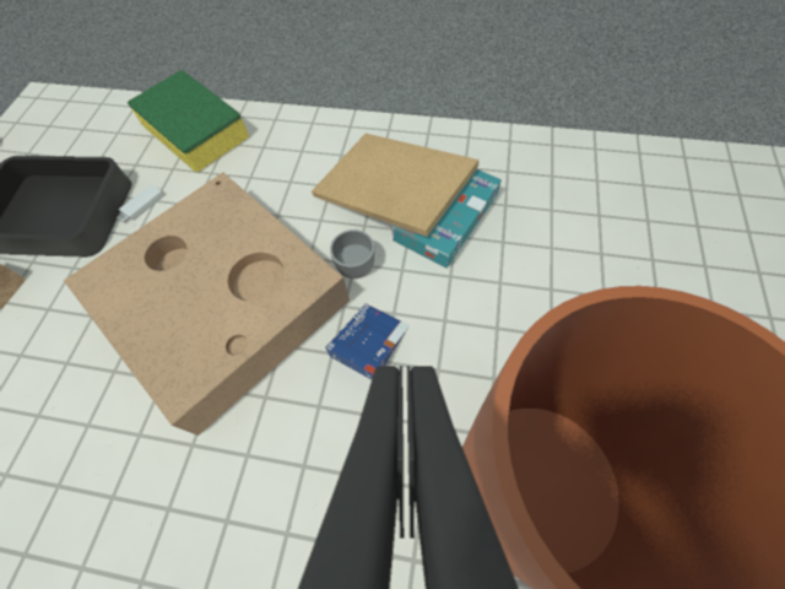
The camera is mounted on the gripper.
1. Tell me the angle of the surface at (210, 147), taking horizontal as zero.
89°
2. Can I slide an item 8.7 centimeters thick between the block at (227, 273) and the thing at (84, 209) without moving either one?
no
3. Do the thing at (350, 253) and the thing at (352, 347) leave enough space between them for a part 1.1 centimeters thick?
yes
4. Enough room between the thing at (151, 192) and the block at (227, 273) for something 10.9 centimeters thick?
no
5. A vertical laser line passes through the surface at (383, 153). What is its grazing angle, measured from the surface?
78°
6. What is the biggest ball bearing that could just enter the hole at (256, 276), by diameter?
4.2 centimeters
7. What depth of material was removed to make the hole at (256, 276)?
1.2 centimeters
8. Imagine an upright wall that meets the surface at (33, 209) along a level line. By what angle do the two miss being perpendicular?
0°
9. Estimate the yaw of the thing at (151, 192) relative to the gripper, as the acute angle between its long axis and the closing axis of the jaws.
53°
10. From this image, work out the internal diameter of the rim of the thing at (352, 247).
3.2 centimeters
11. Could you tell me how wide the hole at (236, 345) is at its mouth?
1.5 centimeters
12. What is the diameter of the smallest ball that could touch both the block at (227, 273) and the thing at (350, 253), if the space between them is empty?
1.0 centimeters
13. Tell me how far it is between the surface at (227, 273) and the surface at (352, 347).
10.9 centimeters
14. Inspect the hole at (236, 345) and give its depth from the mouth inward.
0.5 centimeters
